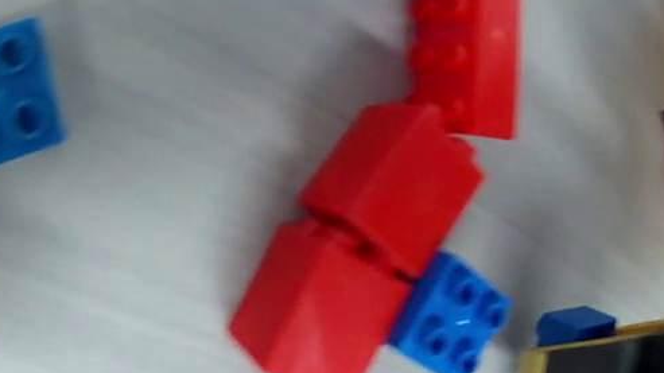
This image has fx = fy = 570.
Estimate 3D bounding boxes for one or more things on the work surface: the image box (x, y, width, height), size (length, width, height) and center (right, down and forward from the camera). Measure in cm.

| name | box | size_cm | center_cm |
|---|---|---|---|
| red toy brick | [300, 104, 185, 175] | [4.3, 3.3, 3.3] | [1.6, -0.1, 17.1] |

